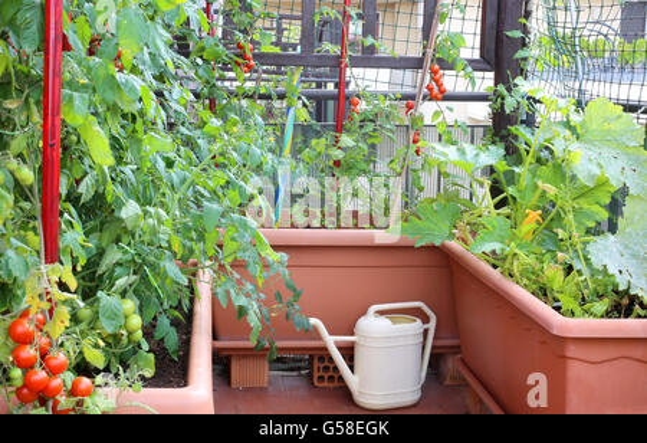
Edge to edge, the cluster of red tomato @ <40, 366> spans 0.11 m.
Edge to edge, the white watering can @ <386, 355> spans 0.37 m.
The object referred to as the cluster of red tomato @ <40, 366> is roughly 0.19 m long.
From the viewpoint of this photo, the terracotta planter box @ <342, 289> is 3.72 m away.
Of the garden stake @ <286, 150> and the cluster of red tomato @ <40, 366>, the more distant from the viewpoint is the garden stake.
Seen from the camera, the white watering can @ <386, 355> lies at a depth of 3.49 m.
